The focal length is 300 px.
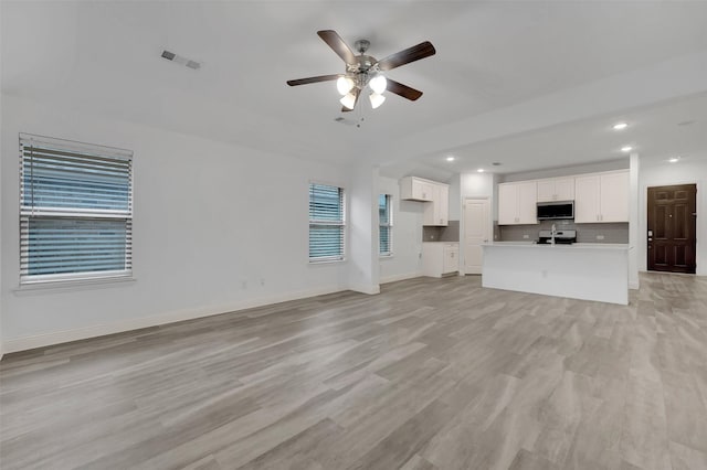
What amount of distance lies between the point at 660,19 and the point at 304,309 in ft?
16.0

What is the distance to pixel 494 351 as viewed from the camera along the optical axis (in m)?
3.07

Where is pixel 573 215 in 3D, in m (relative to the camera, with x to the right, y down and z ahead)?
(5.41, -0.47, 7.45)

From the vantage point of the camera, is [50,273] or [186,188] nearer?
[50,273]

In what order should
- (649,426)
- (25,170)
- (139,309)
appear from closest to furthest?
(649,426) < (25,170) < (139,309)

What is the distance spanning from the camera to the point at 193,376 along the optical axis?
8.43 feet

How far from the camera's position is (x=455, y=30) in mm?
2518

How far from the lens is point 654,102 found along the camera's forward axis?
121 inches

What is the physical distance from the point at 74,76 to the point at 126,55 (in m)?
0.68

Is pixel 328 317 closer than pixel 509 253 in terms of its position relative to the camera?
Yes

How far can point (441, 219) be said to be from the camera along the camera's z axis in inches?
332

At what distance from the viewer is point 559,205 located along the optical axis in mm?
7621

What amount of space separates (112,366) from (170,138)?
279 cm

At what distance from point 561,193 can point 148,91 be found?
28.4 feet

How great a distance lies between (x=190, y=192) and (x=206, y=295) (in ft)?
4.83

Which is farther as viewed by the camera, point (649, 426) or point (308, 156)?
point (308, 156)

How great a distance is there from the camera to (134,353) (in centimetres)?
304

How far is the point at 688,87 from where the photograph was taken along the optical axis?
9.50ft

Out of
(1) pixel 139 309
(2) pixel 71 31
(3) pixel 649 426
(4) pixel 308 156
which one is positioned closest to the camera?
(3) pixel 649 426

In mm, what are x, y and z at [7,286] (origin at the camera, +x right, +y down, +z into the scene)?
(-3466, 514, 3037)

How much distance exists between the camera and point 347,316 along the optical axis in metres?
4.38

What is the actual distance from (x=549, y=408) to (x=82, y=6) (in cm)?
441

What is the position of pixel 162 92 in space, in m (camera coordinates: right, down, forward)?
(-2.14, -1.60, 3.40)
